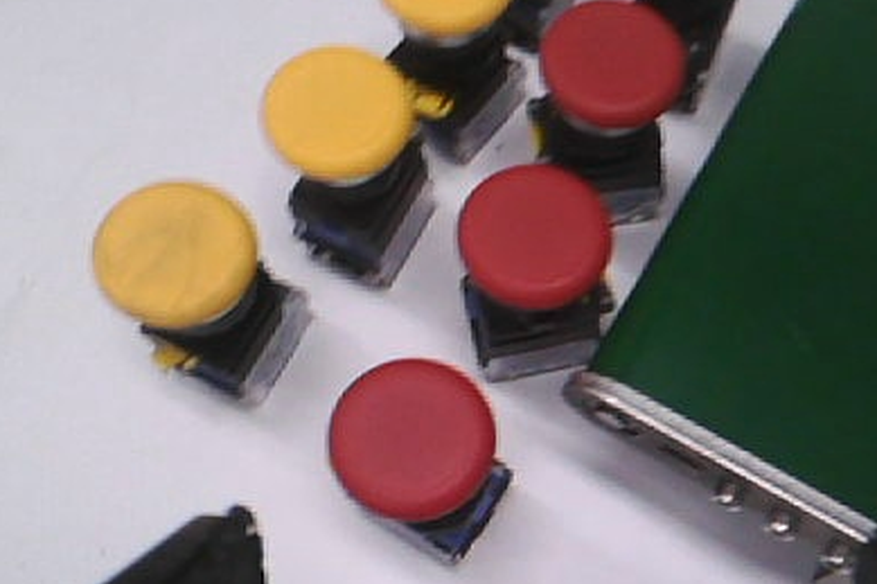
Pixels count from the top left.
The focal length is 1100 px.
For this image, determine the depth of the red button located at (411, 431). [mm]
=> 249 millimeters
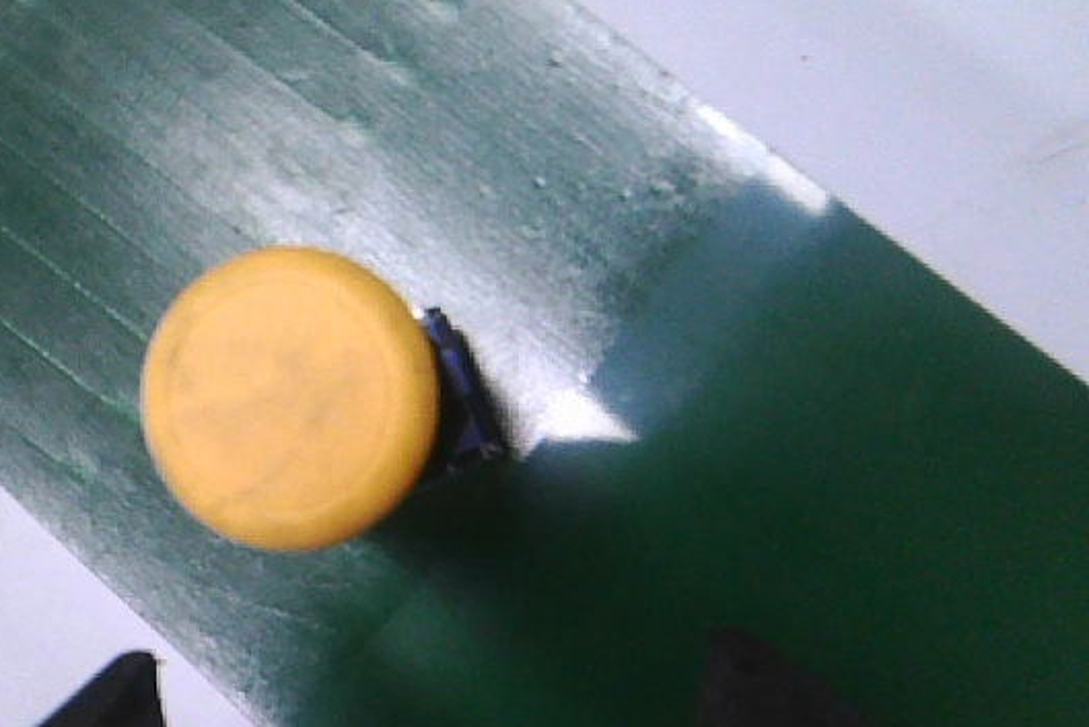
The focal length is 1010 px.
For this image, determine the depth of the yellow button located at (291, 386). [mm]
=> 139 millimeters
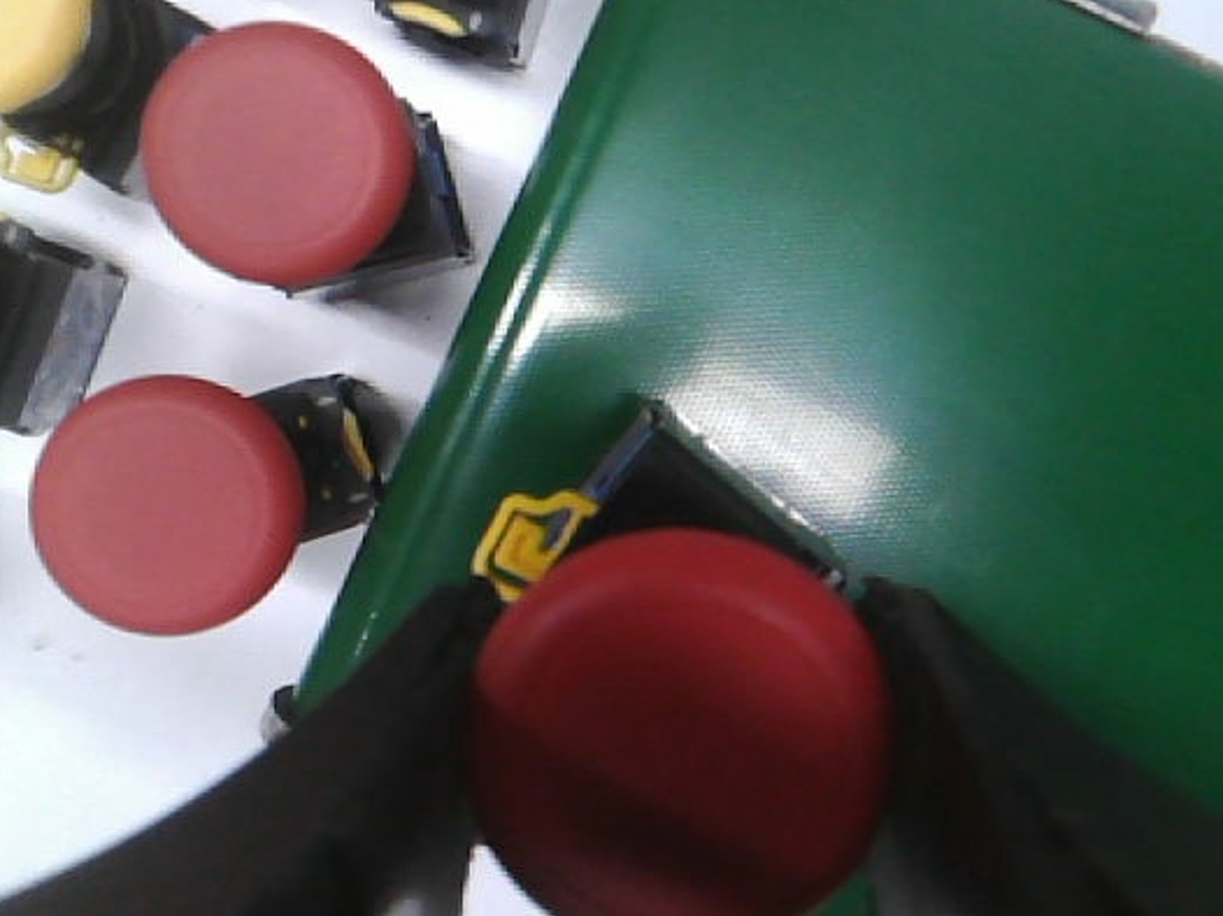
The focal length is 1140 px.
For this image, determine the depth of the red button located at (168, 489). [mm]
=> 164 millimeters
